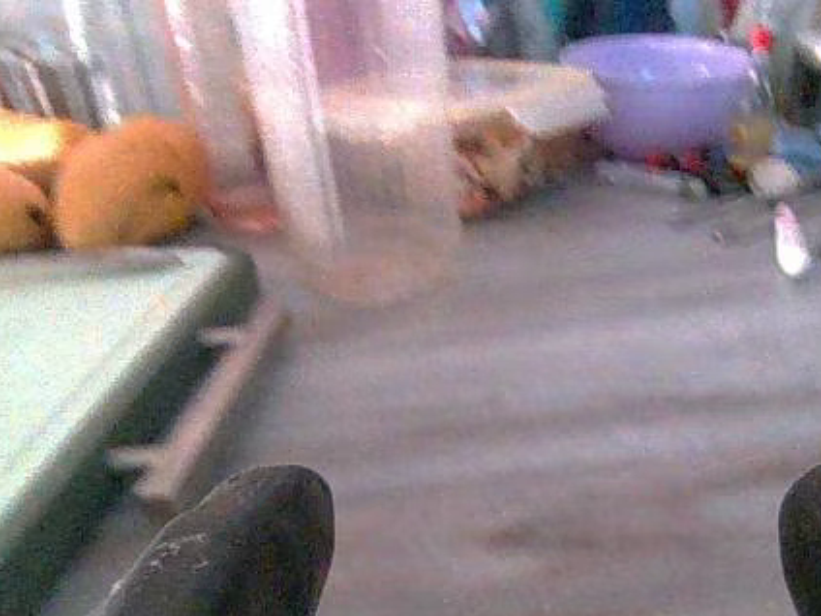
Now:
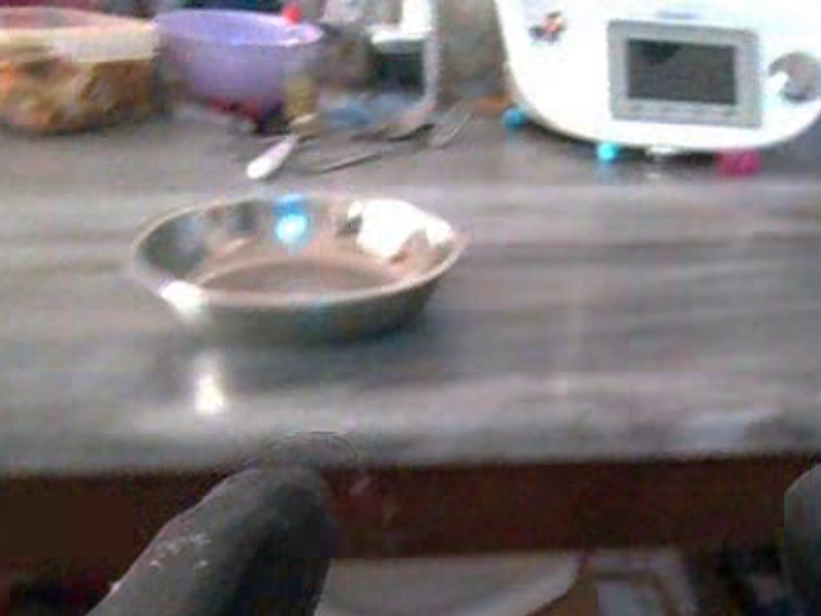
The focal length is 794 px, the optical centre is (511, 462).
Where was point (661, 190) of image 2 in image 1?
out of view
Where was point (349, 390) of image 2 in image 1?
out of view
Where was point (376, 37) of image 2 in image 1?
[817, 53]
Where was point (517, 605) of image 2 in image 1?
out of view
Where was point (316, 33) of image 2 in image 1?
[750, 56]
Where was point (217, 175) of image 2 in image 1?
[727, 269]
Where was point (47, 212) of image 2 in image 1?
[571, 351]
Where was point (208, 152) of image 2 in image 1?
[679, 230]
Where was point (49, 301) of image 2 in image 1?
[725, 548]
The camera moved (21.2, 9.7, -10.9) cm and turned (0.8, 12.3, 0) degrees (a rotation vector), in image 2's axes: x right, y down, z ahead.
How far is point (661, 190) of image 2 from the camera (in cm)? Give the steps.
In image 1: out of view, so can't triangulate
Depth by eye ≈ 55.7 cm
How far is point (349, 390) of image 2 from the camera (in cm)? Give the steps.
In image 1: out of view, so can't triangulate
Depth by eye ≈ 29.4 cm
